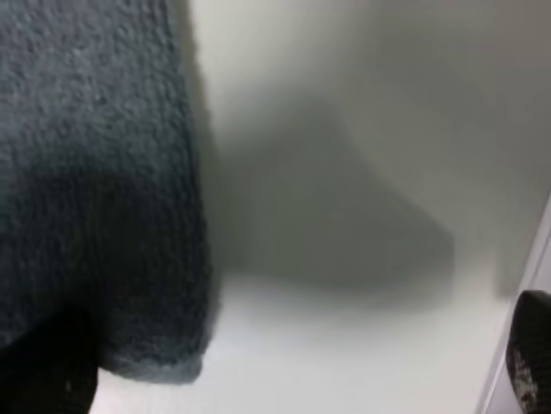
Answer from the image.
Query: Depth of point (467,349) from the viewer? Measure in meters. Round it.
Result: 0.14 meters
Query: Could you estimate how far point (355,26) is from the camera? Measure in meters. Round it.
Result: 0.11 meters
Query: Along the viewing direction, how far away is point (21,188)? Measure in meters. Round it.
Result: 0.11 meters
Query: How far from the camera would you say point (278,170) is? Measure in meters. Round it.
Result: 0.12 meters
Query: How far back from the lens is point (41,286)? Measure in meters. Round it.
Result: 0.12 meters
